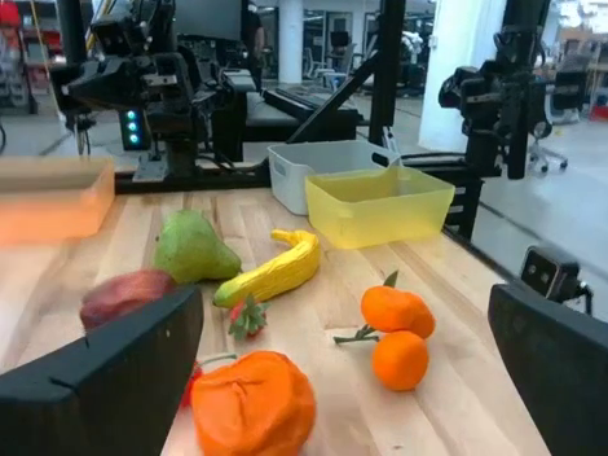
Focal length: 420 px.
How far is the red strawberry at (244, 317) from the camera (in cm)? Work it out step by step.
Real span: about 3.0 cm
Opposite edges: (230, 316), (265, 319)
Span in pixels = sqrt((265 - 230)^2 + (319 - 316)^2) = 35 px
Depth = focal length * real span / span in pixels = 420 * 3.0 / 35 = 36.0 cm
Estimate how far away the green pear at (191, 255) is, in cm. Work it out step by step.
Real span: about 7.5 cm
Opposite edges: (164, 223), (211, 279)
Span in pixels = sqrt((211 - 164)^2 + (279 - 223)^2) = 73 px
Depth = focal length * real span / span in pixels = 420 * 7.5 / 73 = 43.2 cm
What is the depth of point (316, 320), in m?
0.397
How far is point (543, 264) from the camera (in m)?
0.427
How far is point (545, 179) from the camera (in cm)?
390.4
